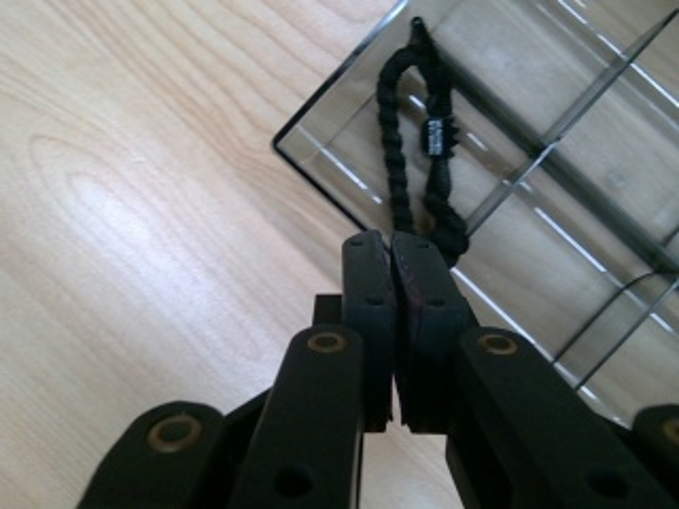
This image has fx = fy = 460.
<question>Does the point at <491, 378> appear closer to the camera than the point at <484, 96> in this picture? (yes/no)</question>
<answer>yes</answer>
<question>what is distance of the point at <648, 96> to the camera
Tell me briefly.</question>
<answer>About 16.8 centimetres.</answer>
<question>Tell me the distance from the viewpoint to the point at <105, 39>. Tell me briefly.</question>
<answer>Estimated at 18.2 centimetres.</answer>
